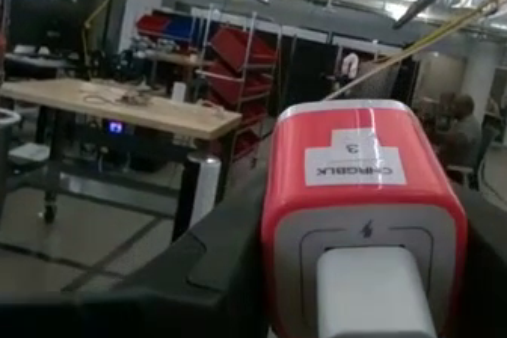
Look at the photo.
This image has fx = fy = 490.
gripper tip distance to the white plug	42 millimeters
